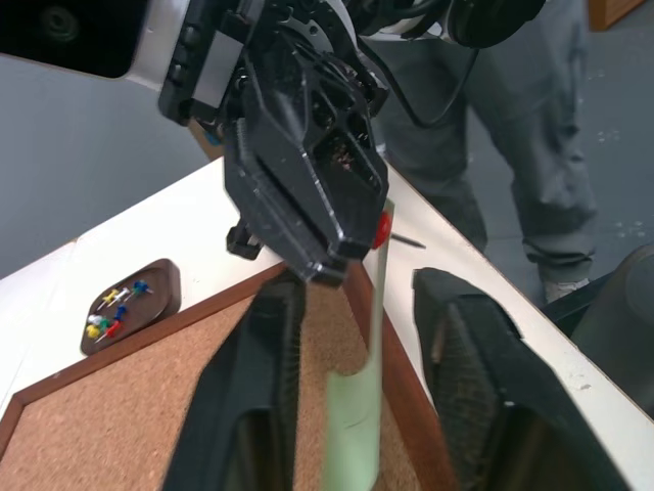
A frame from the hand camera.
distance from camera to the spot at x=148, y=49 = 112 mm.
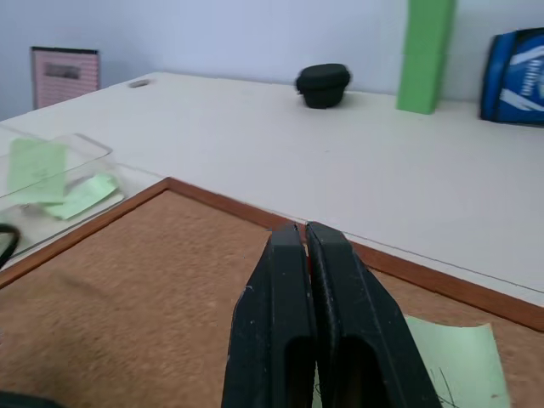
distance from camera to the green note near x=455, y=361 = 169 mm.
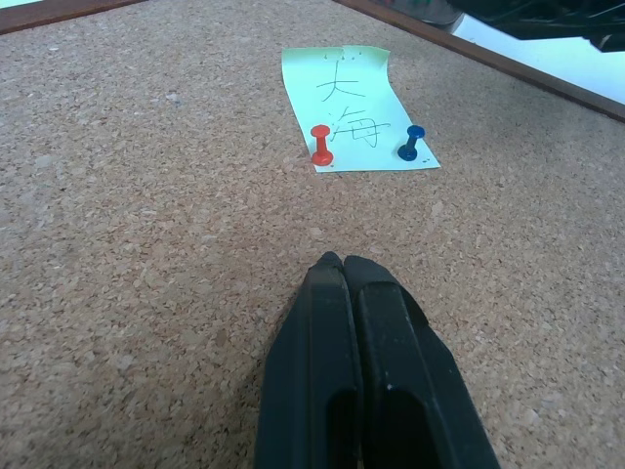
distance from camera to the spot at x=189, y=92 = 154 mm.
